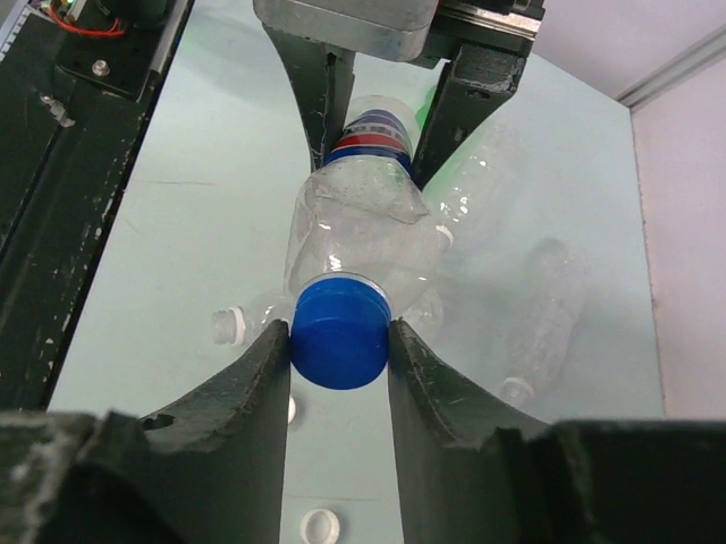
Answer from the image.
Input: the depth at the Pepsi bottle located at [361, 222]? Use centimeters.
Output: 17.6
Input: Estimate the true distance between the spot at pixel [399, 76] and the Pepsi bottle located at [361, 222]. Use centimeters.
Output: 49.9
Input: Please tell me the depth of the spot at pixel [399, 76] as seen from the camera. Use centimeters.
Output: 61.6
Input: From the camera, how far is the spot at pixel [606, 510]? Use centimeters.
Output: 3.2
Input: Measured from the camera, is the spot at pixel [667, 357] farther than the spot at pixel [254, 325]?
Output: Yep
Input: distance from the spot at pixel [199, 153] to the spot at pixel [254, 325]? Use centimeters.
Output: 17.4
Input: how far between the spot at pixel [606, 510] and the spot at pixel [185, 398]
Use centimeters.
Output: 7.6
Input: As seen in the photo, which lies farther from the camera: the spot at pixel [172, 314] or the spot at pixel [185, 398]?
Output: spot at pixel [172, 314]
